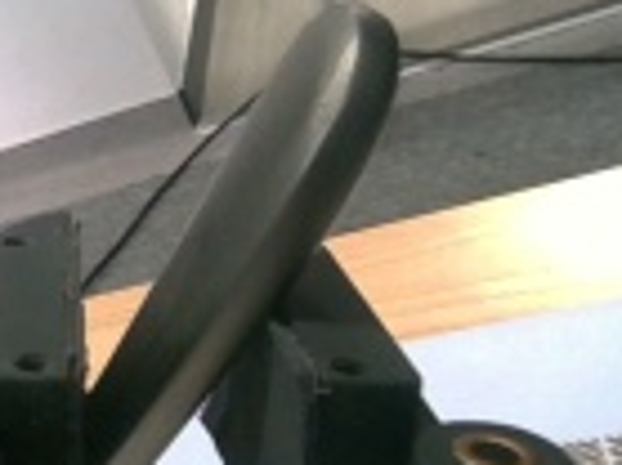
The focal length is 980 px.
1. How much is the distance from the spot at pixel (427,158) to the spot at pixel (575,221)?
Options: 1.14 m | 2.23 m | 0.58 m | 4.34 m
1.14 m
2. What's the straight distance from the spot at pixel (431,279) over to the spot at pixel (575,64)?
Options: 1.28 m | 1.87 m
1.28 m
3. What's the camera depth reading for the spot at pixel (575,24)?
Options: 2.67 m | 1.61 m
1.61 m
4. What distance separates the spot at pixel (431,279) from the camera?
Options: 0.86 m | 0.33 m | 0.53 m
0.33 m
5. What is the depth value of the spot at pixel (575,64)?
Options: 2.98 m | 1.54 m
1.54 m
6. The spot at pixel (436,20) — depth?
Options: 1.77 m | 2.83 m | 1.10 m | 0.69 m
1.77 m
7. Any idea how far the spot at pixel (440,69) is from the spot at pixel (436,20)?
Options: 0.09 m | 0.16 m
0.16 m
